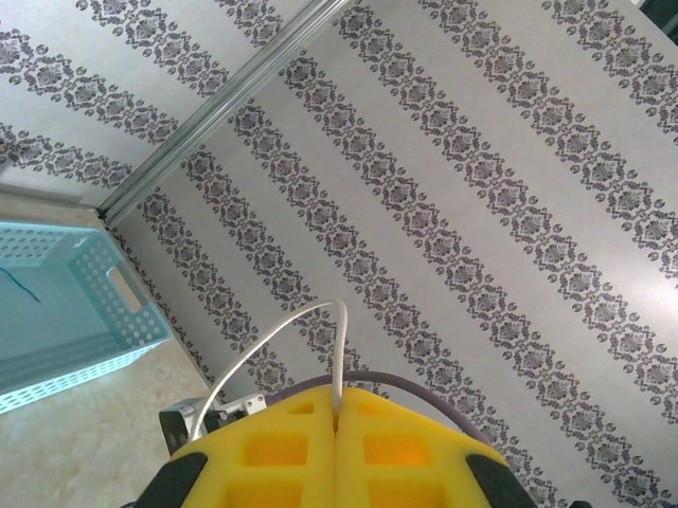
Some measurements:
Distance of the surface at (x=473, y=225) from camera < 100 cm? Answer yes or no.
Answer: Yes.
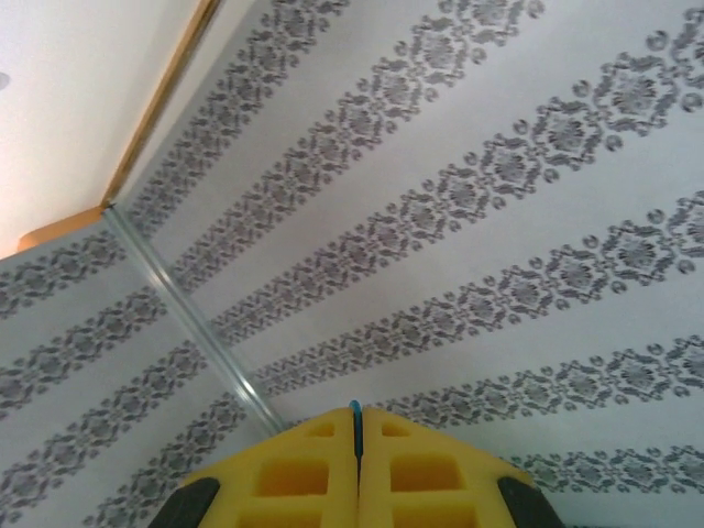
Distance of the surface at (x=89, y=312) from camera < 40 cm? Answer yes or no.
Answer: No.
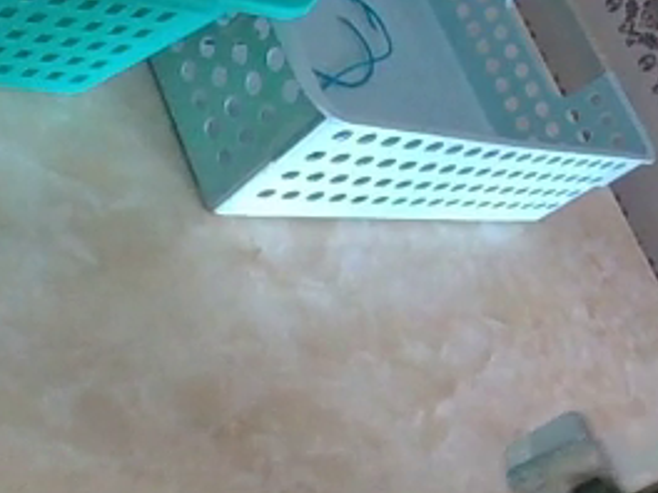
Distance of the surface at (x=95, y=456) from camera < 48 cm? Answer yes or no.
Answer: Yes.
